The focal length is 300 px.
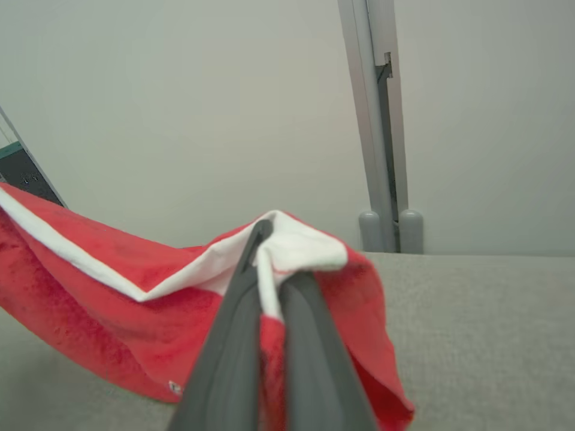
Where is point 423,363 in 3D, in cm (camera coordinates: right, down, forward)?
(8.1, 8.8, 17.6)

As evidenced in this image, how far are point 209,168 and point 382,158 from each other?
0.350 meters

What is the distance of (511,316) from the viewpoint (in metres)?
0.191

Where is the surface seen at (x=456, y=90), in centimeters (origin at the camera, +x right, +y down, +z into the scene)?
(22.3, -16.6, 38.6)

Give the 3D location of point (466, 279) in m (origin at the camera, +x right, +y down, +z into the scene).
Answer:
(0.139, 0.050, 0.229)

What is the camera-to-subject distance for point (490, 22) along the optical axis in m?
0.335

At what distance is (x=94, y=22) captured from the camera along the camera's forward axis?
522 millimetres

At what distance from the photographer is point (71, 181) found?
2.800 ft

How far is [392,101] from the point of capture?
0.425m

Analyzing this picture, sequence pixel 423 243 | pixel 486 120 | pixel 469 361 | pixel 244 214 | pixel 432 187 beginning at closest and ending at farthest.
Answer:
pixel 469 361, pixel 486 120, pixel 432 187, pixel 423 243, pixel 244 214

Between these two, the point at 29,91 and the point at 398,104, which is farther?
the point at 29,91

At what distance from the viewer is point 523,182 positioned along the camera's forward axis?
1.375 ft

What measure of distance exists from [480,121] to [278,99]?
295mm

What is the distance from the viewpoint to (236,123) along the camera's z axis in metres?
0.535

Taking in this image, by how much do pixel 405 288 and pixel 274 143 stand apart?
37.1cm

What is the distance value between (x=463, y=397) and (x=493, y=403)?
0.044 ft

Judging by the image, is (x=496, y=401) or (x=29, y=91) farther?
(x=29, y=91)

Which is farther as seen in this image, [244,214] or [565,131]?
[244,214]

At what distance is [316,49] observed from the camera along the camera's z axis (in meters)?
0.420

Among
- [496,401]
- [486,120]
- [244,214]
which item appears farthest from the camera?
[244,214]

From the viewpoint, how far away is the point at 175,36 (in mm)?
482

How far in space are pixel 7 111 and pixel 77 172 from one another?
0.847 ft

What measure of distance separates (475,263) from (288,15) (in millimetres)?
395
